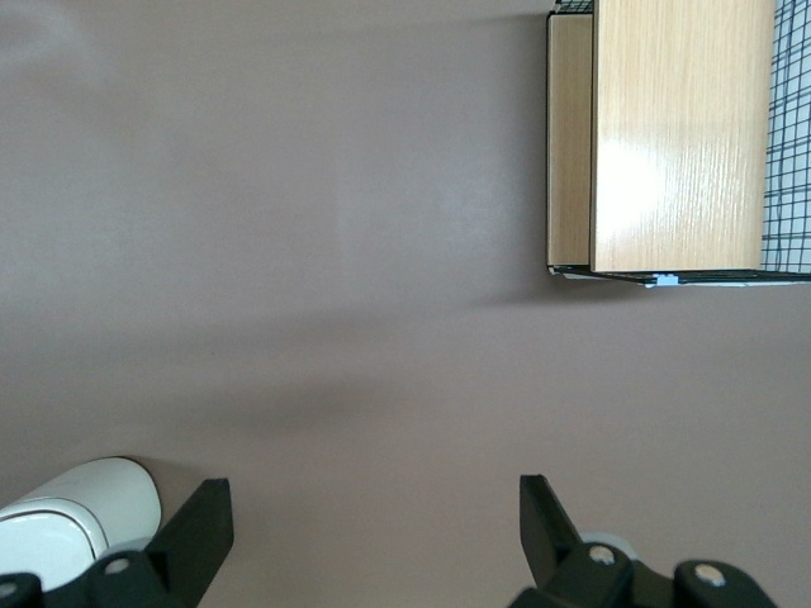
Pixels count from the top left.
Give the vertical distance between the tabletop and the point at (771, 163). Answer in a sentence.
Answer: Its height is 148 millimetres.
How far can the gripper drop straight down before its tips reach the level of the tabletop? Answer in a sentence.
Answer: The drop is 452 millimetres.
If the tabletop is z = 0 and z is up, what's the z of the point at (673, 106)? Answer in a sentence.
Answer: Its height is 146 millimetres.
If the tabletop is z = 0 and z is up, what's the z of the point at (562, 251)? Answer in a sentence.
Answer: It's 25 millimetres up.
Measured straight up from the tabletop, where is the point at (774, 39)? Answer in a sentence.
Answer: It's 144 millimetres up.
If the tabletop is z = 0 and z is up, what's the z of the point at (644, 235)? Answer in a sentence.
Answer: Its height is 148 millimetres.
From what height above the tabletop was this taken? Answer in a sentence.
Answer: It's 601 millimetres up.
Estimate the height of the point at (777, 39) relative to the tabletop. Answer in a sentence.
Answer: It's 144 millimetres up.
